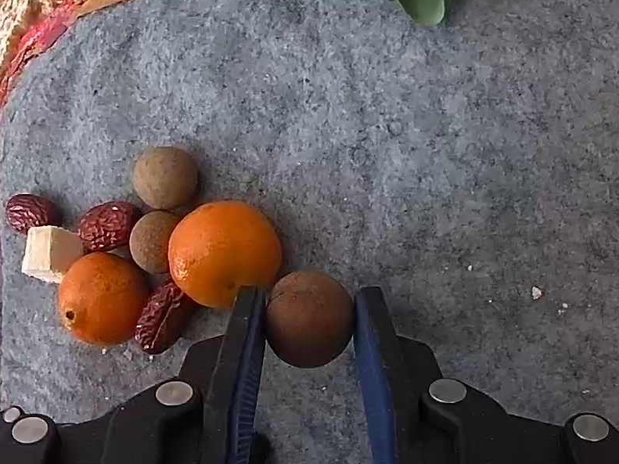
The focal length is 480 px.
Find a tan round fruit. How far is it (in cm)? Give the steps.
Pixel: (307, 308)
Endpoints: (309, 269), (309, 367)
Apparent span = 367 - 269 = 98 px
Actual span ≈ 2.4 cm
Distance = focal length × actual span / apparent span = 480 × 2.4 / 98 = 11.8 cm
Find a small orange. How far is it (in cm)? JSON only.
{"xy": [224, 245], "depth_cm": 13.5}
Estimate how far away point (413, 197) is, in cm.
12.9
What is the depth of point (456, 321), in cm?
11.8
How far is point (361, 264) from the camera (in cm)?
13.5
